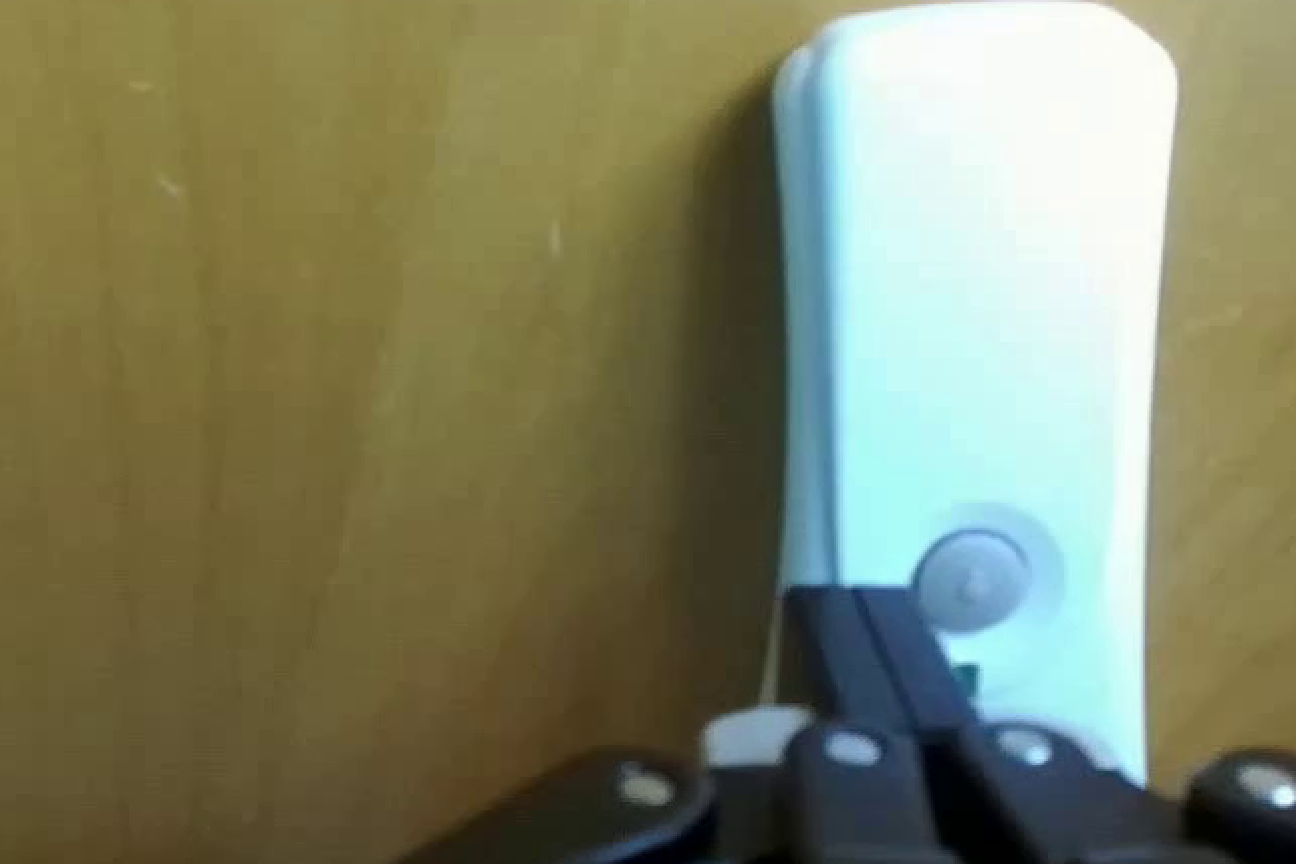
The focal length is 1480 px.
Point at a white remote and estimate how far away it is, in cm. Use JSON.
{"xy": [972, 109], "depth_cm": 17.4}
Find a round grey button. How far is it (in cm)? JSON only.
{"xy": [972, 579], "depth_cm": 18.9}
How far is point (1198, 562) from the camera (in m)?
0.226
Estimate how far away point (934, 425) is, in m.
0.184
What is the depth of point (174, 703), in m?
0.251
